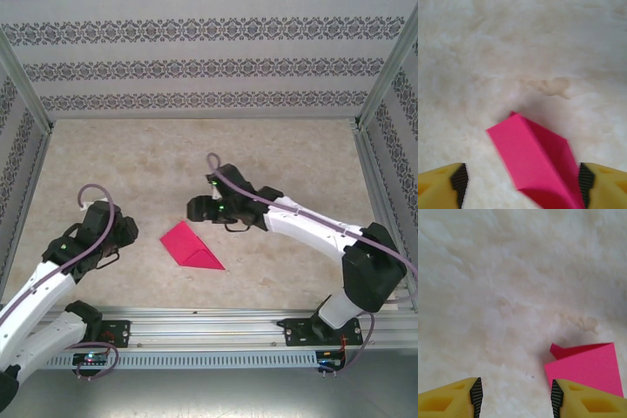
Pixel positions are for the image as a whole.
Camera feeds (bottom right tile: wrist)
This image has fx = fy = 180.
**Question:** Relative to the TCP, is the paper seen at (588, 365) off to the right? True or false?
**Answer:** true

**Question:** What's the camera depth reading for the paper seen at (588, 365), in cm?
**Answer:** 22.4 centimetres

